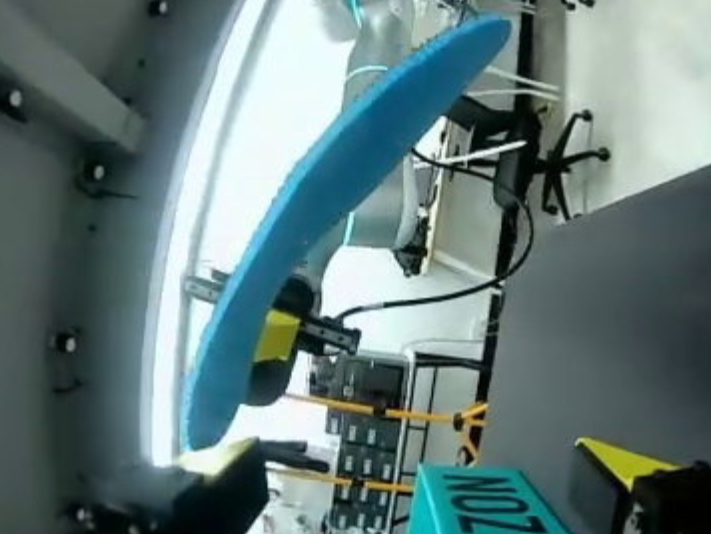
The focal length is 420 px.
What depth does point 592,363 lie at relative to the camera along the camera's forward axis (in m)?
0.429

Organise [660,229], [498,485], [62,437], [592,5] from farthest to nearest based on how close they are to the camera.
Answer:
1. [62,437]
2. [592,5]
3. [498,485]
4. [660,229]

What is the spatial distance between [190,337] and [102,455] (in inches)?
55.62

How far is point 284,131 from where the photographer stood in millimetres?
3155

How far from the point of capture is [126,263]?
3.008m

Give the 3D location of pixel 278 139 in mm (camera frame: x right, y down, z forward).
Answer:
(-614, -995, 3155)

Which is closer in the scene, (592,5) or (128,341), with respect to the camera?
(592,5)

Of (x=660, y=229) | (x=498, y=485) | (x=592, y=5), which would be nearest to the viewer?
(x=660, y=229)

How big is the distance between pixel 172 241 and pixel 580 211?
268.1 cm

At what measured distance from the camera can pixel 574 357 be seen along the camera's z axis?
47.8cm

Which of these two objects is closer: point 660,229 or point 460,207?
point 660,229

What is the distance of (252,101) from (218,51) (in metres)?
0.520

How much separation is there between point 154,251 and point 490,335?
8.682 feet

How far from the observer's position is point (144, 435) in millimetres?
2749

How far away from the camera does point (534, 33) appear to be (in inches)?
124.64

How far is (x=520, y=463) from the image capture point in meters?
0.568

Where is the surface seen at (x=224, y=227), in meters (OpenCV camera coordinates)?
(-1.022, -0.318, 3.171)

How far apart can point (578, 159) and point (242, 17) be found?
8.858ft

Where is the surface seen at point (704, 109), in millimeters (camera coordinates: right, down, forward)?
(1218, -612, 1051)

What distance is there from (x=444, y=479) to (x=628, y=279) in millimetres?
364

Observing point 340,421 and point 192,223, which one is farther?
point 192,223

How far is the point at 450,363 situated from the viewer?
2.914 metres

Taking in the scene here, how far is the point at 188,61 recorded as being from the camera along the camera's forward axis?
10.025 feet
